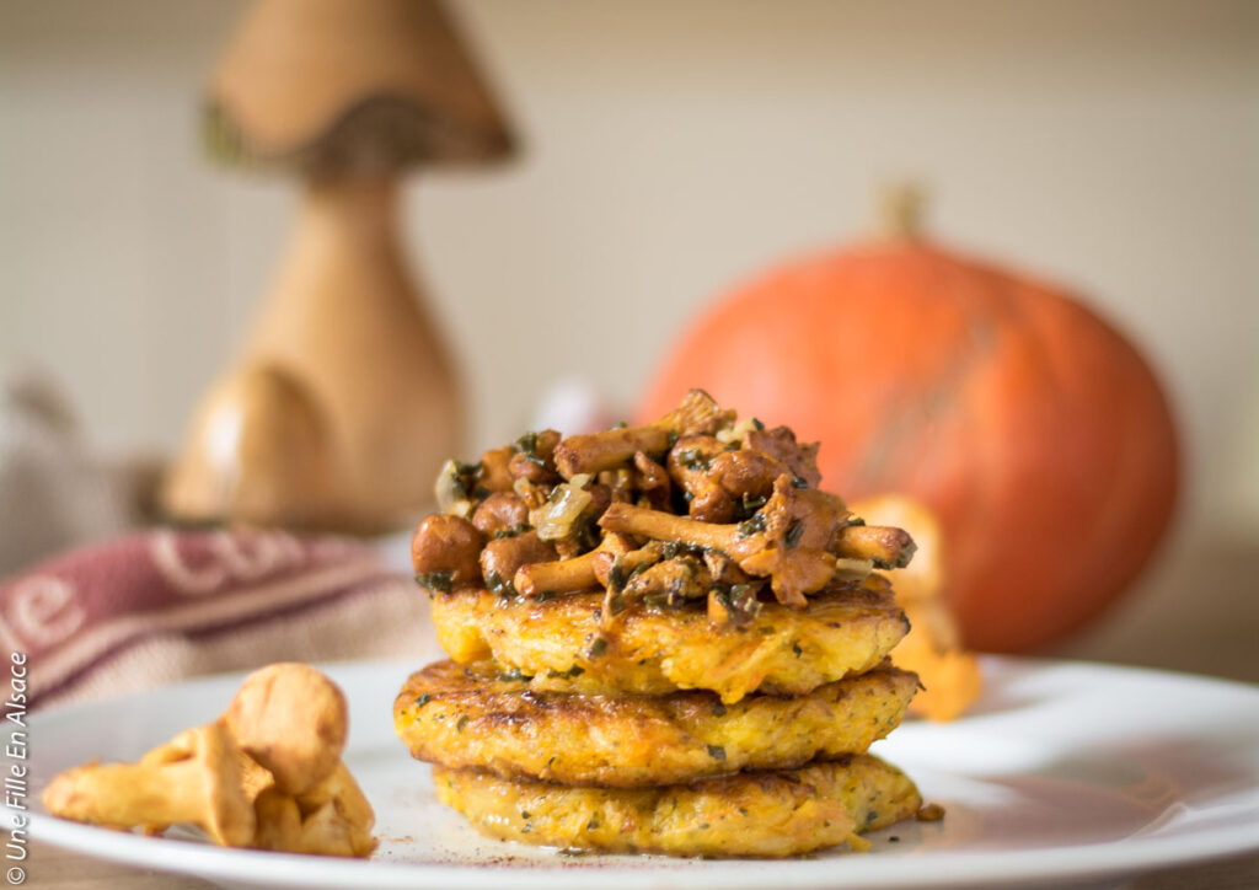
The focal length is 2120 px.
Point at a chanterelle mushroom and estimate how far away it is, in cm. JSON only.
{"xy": [241, 779], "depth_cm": 33.5}
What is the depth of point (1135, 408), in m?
0.648
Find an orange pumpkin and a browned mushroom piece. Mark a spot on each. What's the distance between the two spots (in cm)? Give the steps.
Orange pumpkin: at (958, 417), depth ~ 63.4 cm
Browned mushroom piece: at (755, 537), depth ~ 34.1 cm
Difference across the image ~ 8.2 cm
Depth difference = 63.4 - 34.1 = 29.3 cm
Total distance = sqrt(difference across the image**2 + depth difference**2) = sqrt(8.2**2 + 29.3**2) = 30.4 cm
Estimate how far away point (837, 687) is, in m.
0.359
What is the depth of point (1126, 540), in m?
0.648
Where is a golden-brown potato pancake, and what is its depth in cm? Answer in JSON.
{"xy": [636, 725], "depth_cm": 34.5}
